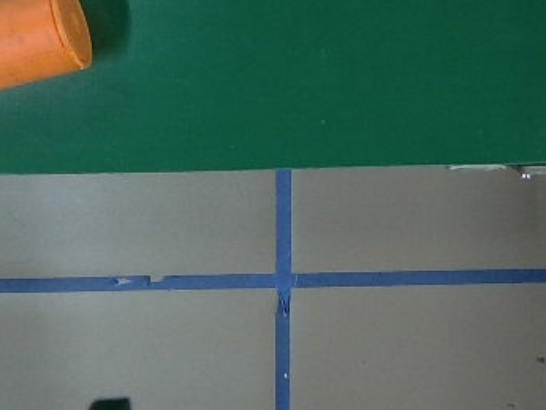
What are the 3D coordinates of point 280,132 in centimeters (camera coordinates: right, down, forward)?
(0.4, -3.9, 39.4)

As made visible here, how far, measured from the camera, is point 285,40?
38.3cm

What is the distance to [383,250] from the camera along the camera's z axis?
0.490 meters

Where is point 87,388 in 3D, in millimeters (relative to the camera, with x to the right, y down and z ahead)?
(-126, 125, 519)

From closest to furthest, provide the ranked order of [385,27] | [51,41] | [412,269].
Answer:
[51,41] < [385,27] < [412,269]

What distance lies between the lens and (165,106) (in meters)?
0.392

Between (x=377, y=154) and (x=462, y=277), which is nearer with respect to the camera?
(x=377, y=154)

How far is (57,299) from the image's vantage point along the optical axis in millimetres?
500

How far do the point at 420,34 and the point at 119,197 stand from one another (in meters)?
0.219

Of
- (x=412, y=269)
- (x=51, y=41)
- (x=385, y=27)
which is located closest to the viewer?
(x=51, y=41)

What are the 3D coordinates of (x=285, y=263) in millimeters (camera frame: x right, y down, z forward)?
(8, 39, 492)

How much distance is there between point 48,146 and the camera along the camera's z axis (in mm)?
398

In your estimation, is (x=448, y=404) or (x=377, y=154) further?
(x=448, y=404)

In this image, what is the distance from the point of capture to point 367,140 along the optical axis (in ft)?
1.293

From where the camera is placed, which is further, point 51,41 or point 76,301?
point 76,301

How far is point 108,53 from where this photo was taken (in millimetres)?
386

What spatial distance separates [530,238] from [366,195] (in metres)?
0.115

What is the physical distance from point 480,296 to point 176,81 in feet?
0.837

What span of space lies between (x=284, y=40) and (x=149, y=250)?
18.1 cm

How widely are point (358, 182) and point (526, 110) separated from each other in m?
0.124

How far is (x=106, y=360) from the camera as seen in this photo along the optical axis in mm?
513

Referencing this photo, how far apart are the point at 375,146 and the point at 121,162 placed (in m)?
0.138

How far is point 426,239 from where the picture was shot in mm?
488
